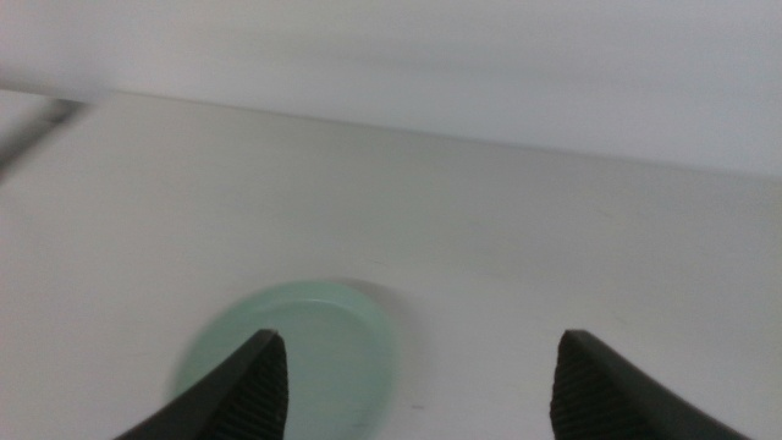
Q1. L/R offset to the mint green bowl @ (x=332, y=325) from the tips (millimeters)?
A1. 60 to the left

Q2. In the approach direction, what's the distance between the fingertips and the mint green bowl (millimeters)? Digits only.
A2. 331

